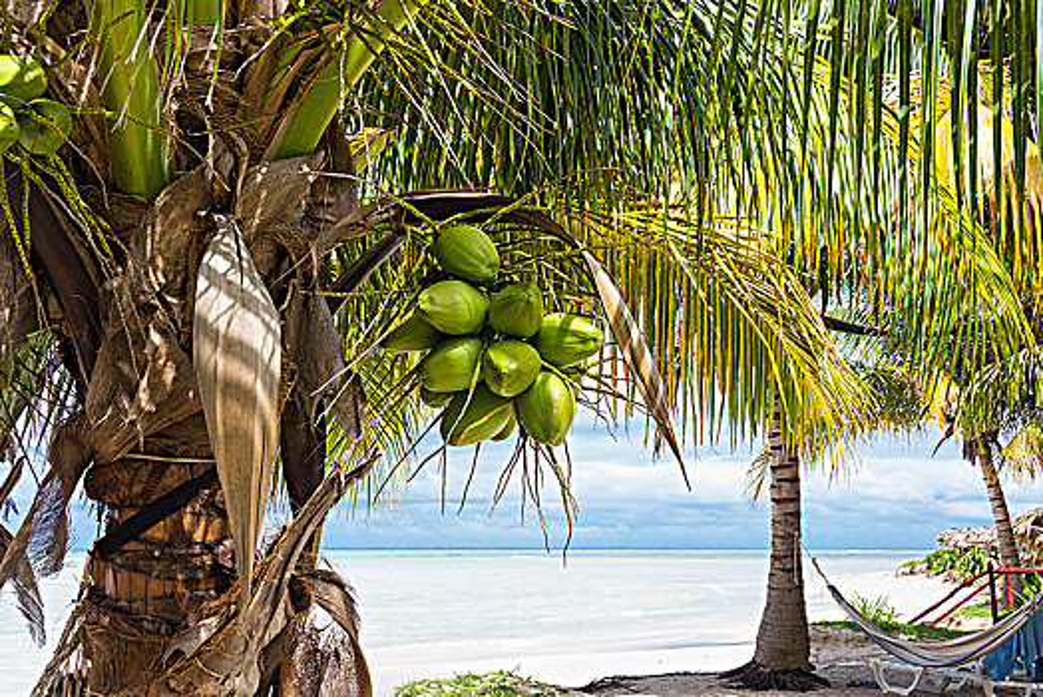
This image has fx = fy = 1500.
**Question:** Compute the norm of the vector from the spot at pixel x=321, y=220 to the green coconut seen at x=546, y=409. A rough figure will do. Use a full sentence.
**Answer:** Taking depth into account, the spot at pixel x=321, y=220 and the green coconut seen at x=546, y=409 are 3 ft apart.

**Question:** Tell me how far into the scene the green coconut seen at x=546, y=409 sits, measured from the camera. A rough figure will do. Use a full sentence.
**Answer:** The distance from the camera to the green coconut seen at x=546, y=409 comes out to 14 ft.

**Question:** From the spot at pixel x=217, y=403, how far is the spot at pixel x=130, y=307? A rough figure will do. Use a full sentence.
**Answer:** A string stretched from the spot at pixel x=217, y=403 to the spot at pixel x=130, y=307 would measure 2 ft.

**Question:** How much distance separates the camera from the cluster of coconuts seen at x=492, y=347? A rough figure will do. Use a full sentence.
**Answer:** The distance from the camera to the cluster of coconuts seen at x=492, y=347 comes out to 14 ft.

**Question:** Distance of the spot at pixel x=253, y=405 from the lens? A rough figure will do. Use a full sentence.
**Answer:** The spot at pixel x=253, y=405 lies at roughly 12 ft from the camera.

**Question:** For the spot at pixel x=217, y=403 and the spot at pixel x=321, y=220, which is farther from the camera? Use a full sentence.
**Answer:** Looking at the spot at pixel x=217, y=403 and the spot at pixel x=321, y=220, the one further back is the spot at pixel x=321, y=220.

